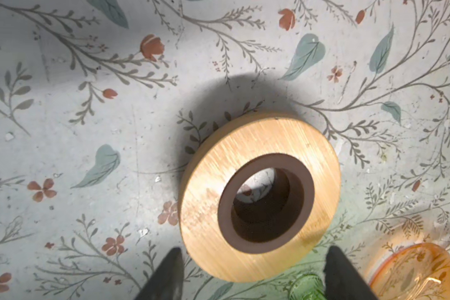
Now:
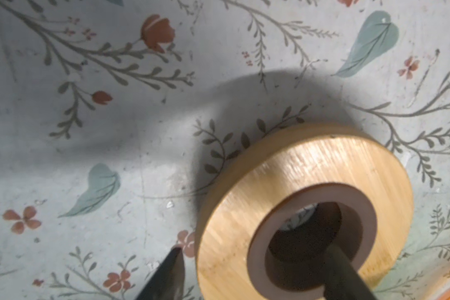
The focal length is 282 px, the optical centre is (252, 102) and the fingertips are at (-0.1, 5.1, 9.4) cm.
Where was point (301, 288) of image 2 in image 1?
[260, 240]
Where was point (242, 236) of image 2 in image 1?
[213, 195]
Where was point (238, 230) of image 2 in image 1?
[209, 189]
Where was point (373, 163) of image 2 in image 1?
[307, 140]
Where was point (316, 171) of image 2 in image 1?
[266, 144]
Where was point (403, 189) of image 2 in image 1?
[332, 161]
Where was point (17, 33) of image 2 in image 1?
[52, 46]
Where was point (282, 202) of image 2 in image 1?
[242, 167]
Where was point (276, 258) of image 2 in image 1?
[241, 219]
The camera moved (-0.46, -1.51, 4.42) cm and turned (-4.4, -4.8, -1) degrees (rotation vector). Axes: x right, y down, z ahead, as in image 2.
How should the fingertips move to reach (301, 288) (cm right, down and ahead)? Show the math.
In image 1: (260, 240)
Lens distortion: small
Without the rotation = (260, 240) rotated by (4.4, 4.8, 1) degrees = (281, 215)
Disparity in y = 215 - 288 = -73 px
Pixels from centre = 215 - 102 = 113 px
Depth = (focal length × move down - pixels from centre × move ahead) / disparity = (282 × (-1.51) - 113 × 4.42) / (-73) = (-425.82 - 499.46) / (-73) = -925.28 / (-73) = 12.7 cm
Right of the camera ≈ 2.2 cm
Down from the camera ≈ 7.8 cm
Offset = (right, down, depth) - fingertips = (2.2, 7.8, 12.7) - (-0.1, 5.1, 9.4) = (2.3, 2.7, 3.3) cm
Would the fingertips close on that exact spot? no
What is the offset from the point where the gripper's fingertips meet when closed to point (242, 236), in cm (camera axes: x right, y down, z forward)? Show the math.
In image 1: (213, 195)
Lens distortion: small
Without the rotation = (213, 195) rotated by (4.4, 4.8, 1) degrees = (236, 170)
Disparity in y = 170 - 236 = -66 px
Pixels from centre = 170 - 102 = 68 px
Depth = (focal length × move down - pixels from centre × move ahead) / disparity = (282 × (-1.51) - 68 × 4.42) / (-66) = (-425.82 - 300.56) / (-66) = -726.38 / (-66) = 11.0 cm
Right of the camera ≈ -0.4 cm
Down from the camera ≈ 4.9 cm
Offset = (right, down, depth) - fingertips = (-0.4, 4.9, 11.0) - (-0.1, 5.1, 9.4) = (-0.3, -0.2, 1.6) cm
Would the fingertips close on that exact spot? no
